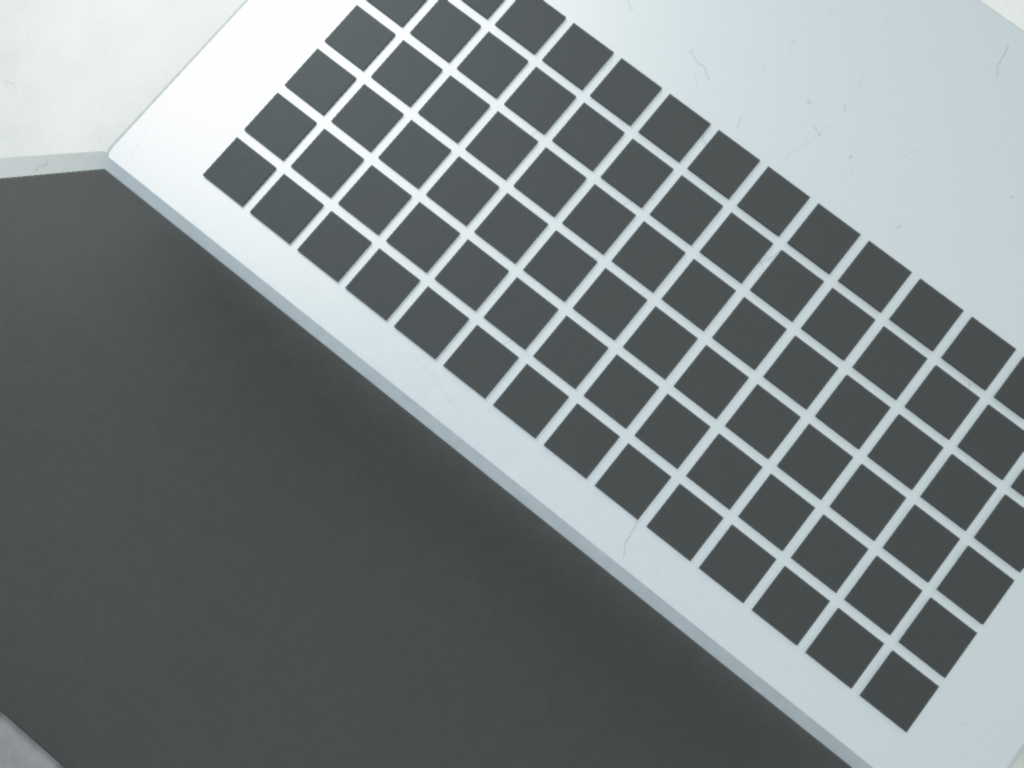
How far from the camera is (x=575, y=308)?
1.241 feet

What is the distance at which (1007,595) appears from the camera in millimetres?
363

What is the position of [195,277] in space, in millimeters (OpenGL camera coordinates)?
(-89, 30, -355)

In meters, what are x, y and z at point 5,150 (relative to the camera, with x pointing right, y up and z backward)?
(-0.161, 0.074, -0.401)

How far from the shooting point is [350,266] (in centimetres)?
38.0

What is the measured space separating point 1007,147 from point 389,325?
0.198 metres

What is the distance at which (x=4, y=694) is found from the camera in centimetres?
20.0

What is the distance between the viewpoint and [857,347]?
0.378 metres

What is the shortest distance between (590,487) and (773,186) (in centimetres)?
10.9

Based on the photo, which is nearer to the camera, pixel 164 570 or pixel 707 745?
pixel 164 570

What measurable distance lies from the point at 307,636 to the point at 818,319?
194mm

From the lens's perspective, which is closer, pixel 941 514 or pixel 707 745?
pixel 707 745

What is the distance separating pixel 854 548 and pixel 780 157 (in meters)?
0.121

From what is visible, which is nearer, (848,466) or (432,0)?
(848,466)

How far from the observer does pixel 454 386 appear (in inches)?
14.73

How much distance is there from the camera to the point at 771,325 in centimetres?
37.8

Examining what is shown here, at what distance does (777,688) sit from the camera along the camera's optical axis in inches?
14.07
